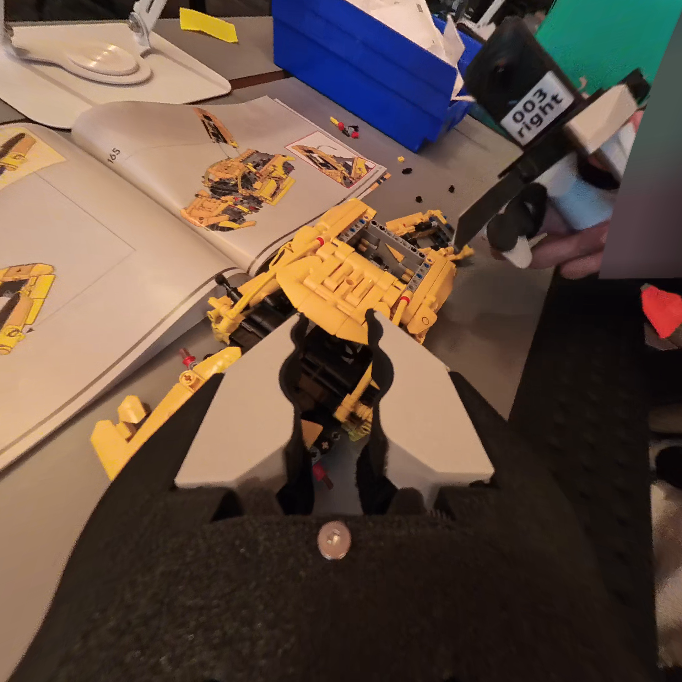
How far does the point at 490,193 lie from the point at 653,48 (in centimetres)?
123.8

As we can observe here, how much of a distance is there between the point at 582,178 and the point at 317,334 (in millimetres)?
208

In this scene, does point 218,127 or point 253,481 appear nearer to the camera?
point 253,481

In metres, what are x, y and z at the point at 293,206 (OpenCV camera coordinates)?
(-0.046, -0.131, 0.279)

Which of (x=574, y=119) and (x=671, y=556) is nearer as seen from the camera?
(x=574, y=119)

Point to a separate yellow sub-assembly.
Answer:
[161, 415]

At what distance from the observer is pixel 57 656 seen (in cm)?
4.1

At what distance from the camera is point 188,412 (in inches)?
3.11

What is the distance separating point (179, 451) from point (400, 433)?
5.4 centimetres

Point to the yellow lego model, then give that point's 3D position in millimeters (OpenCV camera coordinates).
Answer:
(354, 273), at (8, -41, 171)

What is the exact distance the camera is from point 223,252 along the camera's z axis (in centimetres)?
22.4

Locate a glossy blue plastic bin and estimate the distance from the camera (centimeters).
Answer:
[369, 66], 37.8 centimeters

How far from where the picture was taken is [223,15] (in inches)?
80.16

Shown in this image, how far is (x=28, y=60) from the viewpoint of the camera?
0.907 feet

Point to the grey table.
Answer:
(480,332)

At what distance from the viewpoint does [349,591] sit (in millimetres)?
44

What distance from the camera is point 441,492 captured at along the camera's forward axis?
62 mm

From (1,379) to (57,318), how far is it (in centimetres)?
3.9

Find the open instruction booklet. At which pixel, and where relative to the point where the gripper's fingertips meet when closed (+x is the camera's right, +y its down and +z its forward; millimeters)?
(147, 221), offset (-135, -69, 47)

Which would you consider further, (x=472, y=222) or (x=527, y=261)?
(x=527, y=261)

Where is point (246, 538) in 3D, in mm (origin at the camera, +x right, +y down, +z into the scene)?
(-16, 34, 50)

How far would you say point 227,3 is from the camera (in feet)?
7.12
